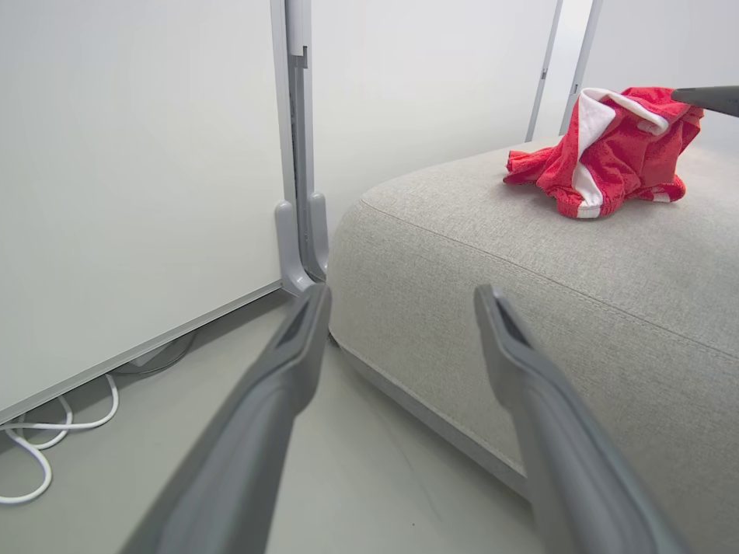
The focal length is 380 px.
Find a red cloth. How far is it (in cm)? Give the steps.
Location: (611, 162)
Endpoints: (603, 90), (603, 214)
Span in pixels = 214 − 90 = 124 px
Actual span ≈ 12.4 cm
Distance = focal length × actual span ÷ span in pixels = 380 × 12.4 ÷ 124 = 38.0 cm
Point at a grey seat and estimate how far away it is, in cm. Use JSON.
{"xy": [669, 297], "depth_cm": 31.6}
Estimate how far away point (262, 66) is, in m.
0.580
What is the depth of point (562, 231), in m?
0.392
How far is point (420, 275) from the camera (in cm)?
42.5
